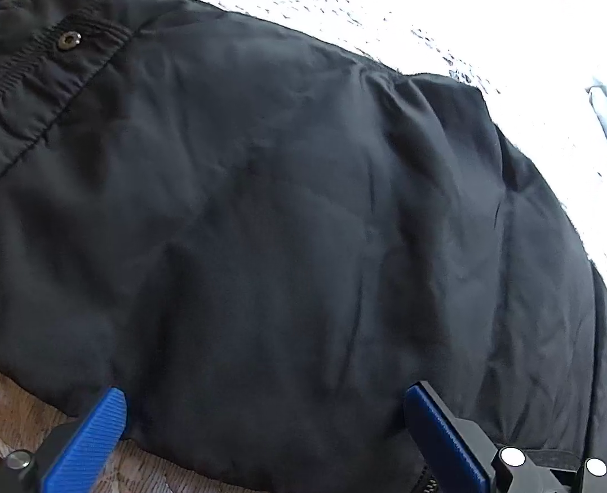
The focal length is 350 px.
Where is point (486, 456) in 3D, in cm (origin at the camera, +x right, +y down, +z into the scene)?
(5.1, 5.4, 7.1)

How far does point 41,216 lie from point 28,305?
4.0 cm

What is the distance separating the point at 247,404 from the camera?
0.388 feet

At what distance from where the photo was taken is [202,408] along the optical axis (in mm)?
115

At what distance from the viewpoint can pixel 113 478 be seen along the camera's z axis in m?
0.122

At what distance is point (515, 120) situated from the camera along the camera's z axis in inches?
18.68

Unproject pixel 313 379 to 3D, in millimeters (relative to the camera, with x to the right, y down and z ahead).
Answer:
(5, 51, 126)

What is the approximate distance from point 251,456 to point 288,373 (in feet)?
0.120

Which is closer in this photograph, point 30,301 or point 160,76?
point 30,301

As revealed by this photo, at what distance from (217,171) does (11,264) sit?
0.101 metres

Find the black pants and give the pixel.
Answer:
(243, 217)

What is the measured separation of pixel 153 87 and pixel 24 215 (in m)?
0.085

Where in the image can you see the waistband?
(6,93)

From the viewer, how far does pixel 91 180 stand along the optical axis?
0.412 feet

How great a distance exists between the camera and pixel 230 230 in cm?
13.6

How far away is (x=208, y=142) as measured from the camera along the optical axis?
5.75 inches

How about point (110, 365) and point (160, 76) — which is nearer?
point (110, 365)

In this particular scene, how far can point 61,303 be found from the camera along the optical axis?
113mm
